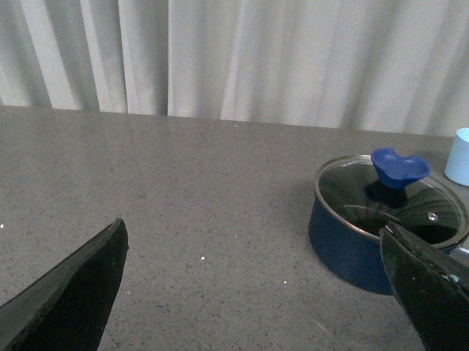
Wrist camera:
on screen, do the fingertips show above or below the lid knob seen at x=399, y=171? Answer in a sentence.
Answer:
The fingertips appear below the lid knob seen at x=399, y=171 in the image.
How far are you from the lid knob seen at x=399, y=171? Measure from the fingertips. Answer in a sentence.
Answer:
The distance from the fingertips to the lid knob seen at x=399, y=171 is 0.310 m.
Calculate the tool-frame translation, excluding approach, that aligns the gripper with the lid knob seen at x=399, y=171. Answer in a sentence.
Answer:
The alignment correction needed for the lid knob seen at x=399, y=171 in the gripper frame is 0.188 m right and 0.110 m down.
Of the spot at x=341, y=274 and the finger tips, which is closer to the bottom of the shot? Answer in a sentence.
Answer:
The spot at x=341, y=274 is closer to the bottom edge than the finger tips.
